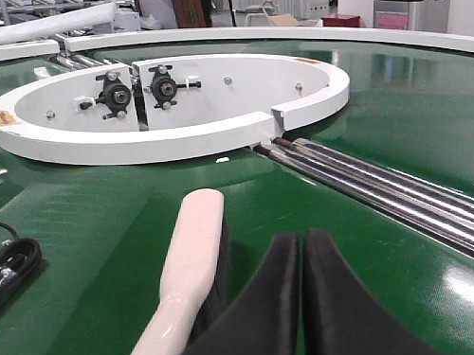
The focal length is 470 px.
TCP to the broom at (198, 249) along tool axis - 190 millimeters
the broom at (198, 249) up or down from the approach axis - Down
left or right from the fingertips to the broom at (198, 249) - Left
